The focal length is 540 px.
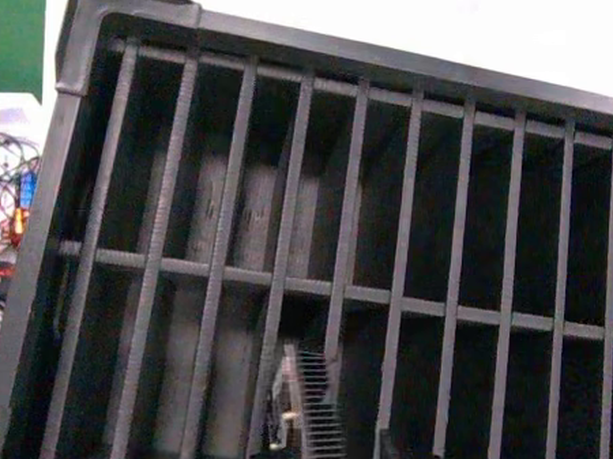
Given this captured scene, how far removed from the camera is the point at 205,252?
0.463 metres

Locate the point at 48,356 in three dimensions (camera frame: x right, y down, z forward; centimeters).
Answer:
(-16.3, 8.0, 33.2)

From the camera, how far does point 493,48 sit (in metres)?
0.539

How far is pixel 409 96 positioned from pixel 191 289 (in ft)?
0.755

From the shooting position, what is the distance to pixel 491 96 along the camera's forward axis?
37.9 cm

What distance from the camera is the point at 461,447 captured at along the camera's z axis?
1.279ft

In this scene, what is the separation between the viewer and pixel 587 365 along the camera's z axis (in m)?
0.383

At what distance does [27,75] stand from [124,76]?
1.017 metres

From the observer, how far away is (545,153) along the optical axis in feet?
1.371

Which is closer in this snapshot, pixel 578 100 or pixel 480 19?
pixel 578 100

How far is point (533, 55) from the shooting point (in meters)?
0.545

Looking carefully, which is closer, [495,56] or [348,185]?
[348,185]

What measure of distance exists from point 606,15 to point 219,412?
558mm

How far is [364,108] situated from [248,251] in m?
0.167

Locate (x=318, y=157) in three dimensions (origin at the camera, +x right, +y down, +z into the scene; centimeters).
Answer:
(1.0, -6.3, 47.4)

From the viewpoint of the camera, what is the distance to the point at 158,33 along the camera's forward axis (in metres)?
0.353

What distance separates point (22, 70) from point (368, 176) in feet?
3.446

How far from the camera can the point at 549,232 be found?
40.0 centimetres

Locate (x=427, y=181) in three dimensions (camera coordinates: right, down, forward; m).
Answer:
(0.099, -0.039, 0.442)

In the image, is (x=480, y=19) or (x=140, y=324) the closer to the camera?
(x=140, y=324)

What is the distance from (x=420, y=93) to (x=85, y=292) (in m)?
0.265
